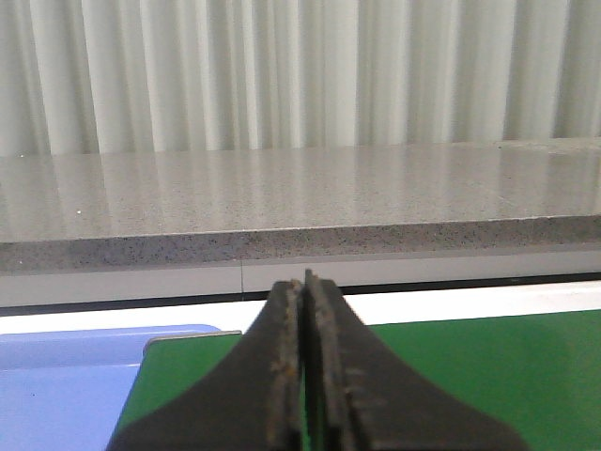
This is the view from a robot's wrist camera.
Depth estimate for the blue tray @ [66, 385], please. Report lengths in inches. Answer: About 17.3 in
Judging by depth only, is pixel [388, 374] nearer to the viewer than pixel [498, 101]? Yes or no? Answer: Yes
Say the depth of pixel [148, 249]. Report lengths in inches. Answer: About 22.3 in
